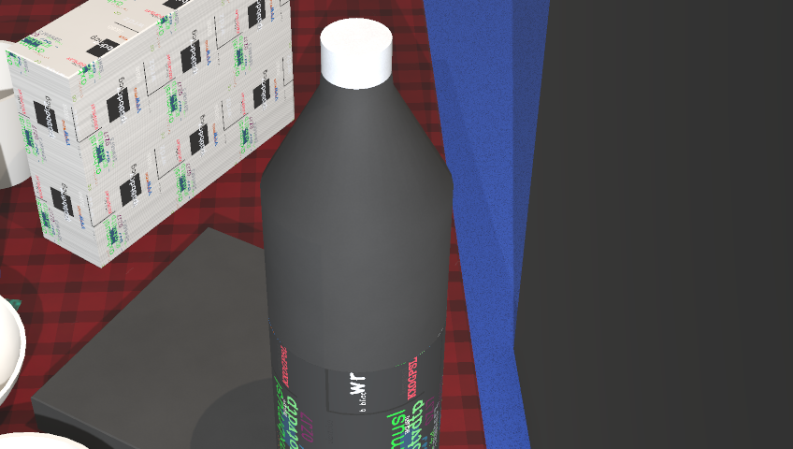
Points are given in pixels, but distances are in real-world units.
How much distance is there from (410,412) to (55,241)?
0.368 metres

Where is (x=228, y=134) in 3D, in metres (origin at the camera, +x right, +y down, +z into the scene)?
(-0.122, -0.066, 0.967)

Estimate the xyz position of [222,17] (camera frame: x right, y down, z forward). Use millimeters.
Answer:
(-119, -141, 905)

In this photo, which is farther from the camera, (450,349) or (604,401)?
(604,401)

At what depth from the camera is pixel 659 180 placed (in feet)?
3.089

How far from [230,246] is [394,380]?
27.6 cm

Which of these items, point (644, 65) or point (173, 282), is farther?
point (644, 65)

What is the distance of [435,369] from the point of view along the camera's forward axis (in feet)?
2.141

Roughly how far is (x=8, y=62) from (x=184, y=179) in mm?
161

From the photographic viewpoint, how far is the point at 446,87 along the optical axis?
214.5cm

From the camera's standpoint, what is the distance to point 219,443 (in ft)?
2.459

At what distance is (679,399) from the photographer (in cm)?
90.4

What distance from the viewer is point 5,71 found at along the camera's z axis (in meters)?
0.975

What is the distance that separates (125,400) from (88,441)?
0.032m

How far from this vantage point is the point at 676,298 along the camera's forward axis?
2.968 feet

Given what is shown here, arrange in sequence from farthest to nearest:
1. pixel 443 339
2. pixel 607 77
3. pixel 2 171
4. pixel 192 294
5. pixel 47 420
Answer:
1. pixel 607 77
2. pixel 2 171
3. pixel 192 294
4. pixel 47 420
5. pixel 443 339

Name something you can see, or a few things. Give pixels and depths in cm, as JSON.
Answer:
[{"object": "box", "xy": [176, 361], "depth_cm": 79.7}]

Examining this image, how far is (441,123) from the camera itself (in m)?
2.069
